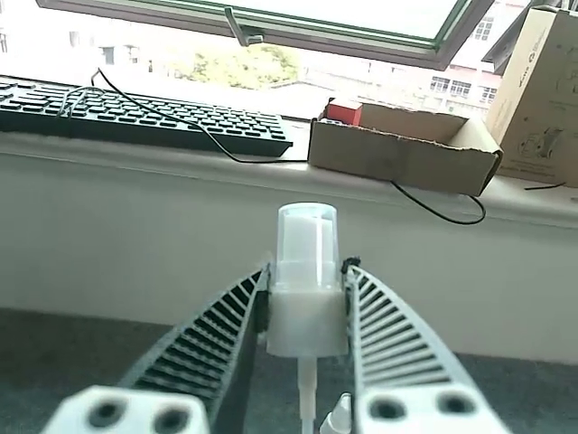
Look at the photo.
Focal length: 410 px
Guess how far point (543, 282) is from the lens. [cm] ~55.0 centimeters
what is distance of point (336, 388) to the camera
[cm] ~52.0 centimeters
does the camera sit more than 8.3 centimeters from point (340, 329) yep
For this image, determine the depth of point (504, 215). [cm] ~47.7 centimeters
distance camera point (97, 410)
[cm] ~7.5 centimeters
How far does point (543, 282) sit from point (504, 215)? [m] ~0.146 meters
